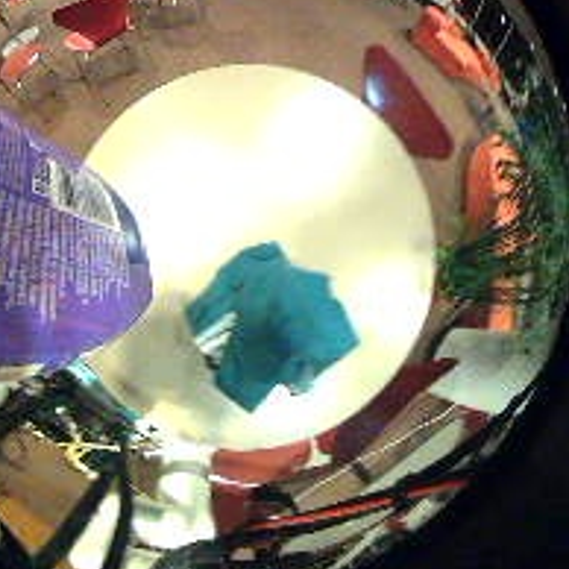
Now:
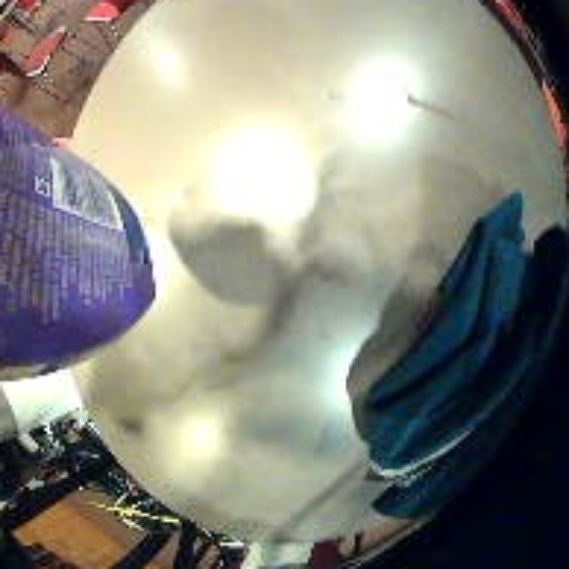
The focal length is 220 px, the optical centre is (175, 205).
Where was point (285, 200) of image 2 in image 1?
[162, 232]
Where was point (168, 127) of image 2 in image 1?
[124, 196]
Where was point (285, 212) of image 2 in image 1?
[161, 236]
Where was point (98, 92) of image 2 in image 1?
[90, 164]
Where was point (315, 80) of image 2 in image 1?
[184, 187]
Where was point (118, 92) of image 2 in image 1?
[101, 169]
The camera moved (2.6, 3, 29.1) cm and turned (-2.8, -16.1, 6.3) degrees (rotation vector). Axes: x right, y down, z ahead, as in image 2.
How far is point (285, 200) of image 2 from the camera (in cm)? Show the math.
In image 1: (162, 232)
Lens distortion: too large to triangulate
Estimated depth: about 13.9 cm
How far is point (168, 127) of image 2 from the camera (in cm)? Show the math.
In image 1: (124, 196)
Lens distortion: small
Corrected for the turn = (124, 196) rotated by (2.8, 16.1, -6.3) degrees = (185, 188)
Shift in y = 188 - 127 = 61 px
Pixels from centre = 188 - 205 = -17 px
Depth = (focal length * move down - pixels from centre * move ahead) / shift = (220 * 3 - (-17) * 29.1) / 61 = (660 - (-494.7)) / 61 = 1154.7 / 61 = 18.9 cm
